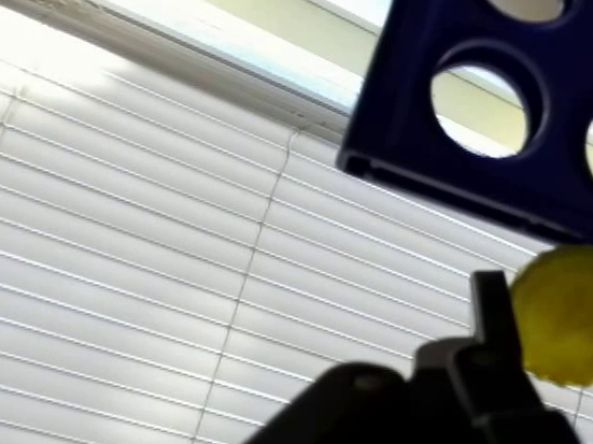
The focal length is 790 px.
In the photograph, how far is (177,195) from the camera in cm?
61.9

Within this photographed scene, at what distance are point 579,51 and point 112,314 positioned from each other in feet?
1.62

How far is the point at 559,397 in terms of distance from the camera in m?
0.68

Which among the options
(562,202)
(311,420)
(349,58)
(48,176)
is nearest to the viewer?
(311,420)

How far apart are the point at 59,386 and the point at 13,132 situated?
0.587 ft

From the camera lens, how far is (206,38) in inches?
26.76

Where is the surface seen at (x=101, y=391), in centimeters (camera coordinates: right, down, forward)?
(-13.3, 11.9, 58.7)

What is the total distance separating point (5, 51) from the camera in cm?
59.9

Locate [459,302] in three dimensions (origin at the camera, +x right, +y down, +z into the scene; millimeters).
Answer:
(140, 70, 670)

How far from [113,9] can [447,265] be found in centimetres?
33.1

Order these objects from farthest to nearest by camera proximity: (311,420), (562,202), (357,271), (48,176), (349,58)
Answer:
1. (349,58)
2. (357,271)
3. (48,176)
4. (562,202)
5. (311,420)

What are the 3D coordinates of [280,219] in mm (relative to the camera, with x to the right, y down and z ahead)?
(-11, -2, 637)

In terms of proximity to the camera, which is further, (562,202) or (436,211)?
(436,211)

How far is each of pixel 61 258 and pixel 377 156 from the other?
1.584 feet

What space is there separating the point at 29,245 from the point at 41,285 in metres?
0.03

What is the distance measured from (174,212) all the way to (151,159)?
4.3 centimetres

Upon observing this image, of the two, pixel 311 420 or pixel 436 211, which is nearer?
pixel 311 420

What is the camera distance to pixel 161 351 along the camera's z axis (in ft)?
1.97

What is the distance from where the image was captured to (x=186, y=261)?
2.016ft

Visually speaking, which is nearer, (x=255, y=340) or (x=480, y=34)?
(x=480, y=34)

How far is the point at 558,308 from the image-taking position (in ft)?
0.47

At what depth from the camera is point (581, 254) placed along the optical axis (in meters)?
0.14

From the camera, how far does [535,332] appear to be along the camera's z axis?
0.14 meters
